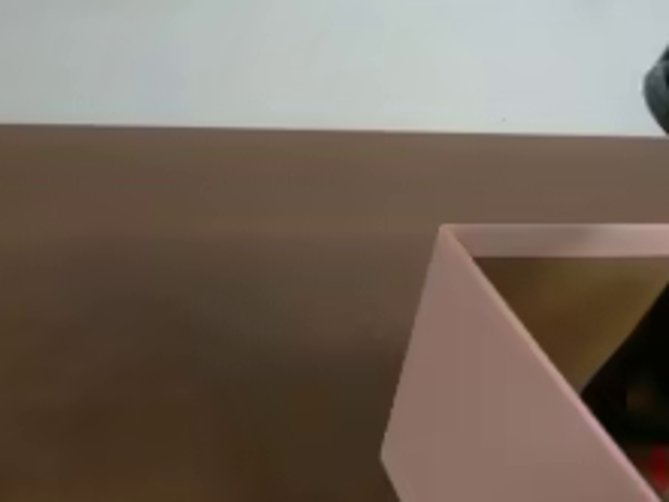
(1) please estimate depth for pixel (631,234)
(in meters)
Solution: roughly 0.364 m
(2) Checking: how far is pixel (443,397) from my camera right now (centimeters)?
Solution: roughly 32.6 cm
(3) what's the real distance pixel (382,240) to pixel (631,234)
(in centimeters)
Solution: roughly 19.8 cm
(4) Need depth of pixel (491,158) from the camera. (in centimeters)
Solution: roughly 67.5 cm
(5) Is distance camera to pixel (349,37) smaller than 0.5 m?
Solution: no
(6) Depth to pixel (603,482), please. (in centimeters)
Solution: roughly 25.1 cm
